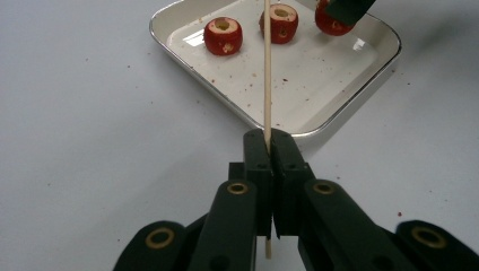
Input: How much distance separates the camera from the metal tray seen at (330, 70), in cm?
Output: Somewhere near 18.6 centimeters.
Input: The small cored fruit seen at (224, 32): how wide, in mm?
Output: My estimate is 28 millimeters.
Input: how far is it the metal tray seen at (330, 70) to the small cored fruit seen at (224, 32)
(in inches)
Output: 3.3 inches
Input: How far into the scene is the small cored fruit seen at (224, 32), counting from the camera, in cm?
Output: Looks like 17.2 centimeters.
